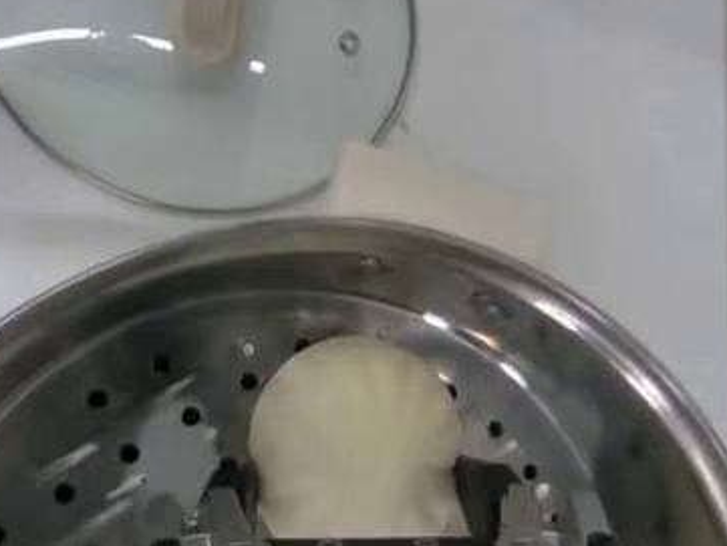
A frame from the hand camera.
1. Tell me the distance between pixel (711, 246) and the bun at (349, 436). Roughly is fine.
42 cm
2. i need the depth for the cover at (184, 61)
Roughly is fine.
42 cm
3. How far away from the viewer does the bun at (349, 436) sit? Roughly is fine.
19 cm
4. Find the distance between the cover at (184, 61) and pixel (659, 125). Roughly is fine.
35 cm
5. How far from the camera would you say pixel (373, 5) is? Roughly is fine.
47 cm
